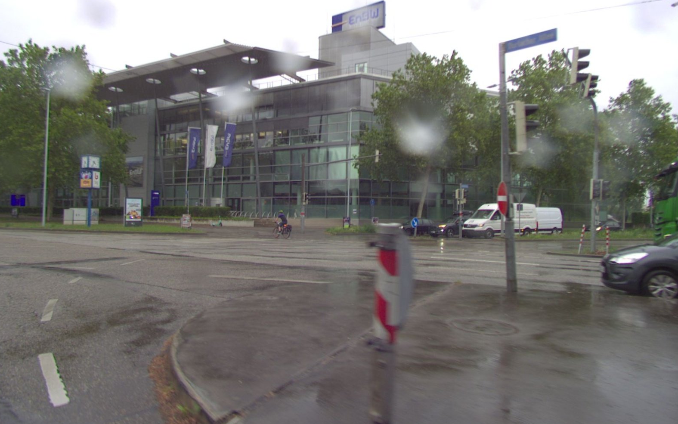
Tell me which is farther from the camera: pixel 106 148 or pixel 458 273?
pixel 106 148

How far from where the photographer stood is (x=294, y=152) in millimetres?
64334

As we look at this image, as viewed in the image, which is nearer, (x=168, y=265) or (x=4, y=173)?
(x=168, y=265)

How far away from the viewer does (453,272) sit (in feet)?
37.0

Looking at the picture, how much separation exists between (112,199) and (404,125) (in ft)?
171

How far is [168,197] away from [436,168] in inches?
1639

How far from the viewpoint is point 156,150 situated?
6433cm

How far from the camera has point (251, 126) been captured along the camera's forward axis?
55.5 m

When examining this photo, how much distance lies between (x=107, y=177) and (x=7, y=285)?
4148cm

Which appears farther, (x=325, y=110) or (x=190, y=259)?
(x=325, y=110)

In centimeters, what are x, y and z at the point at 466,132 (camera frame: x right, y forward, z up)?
(1073, 3688, 656)

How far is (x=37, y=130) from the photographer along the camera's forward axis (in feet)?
121

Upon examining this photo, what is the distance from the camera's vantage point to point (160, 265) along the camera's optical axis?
35.1 ft

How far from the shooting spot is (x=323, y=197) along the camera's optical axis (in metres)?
50.3

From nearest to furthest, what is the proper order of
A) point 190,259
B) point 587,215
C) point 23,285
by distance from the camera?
point 23,285
point 190,259
point 587,215

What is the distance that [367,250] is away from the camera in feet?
58.5

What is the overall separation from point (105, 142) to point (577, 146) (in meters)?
44.8

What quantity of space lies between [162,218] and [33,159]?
12792mm

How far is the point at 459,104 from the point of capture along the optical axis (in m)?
35.1

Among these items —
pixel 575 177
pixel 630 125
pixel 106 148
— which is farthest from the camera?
pixel 630 125

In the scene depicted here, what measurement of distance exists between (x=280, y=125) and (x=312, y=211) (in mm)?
15507

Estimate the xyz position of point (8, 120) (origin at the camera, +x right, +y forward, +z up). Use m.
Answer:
(-29.36, 36.22, 7.88)

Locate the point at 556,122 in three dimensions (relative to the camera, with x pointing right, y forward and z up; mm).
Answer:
(21713, 44166, 8699)
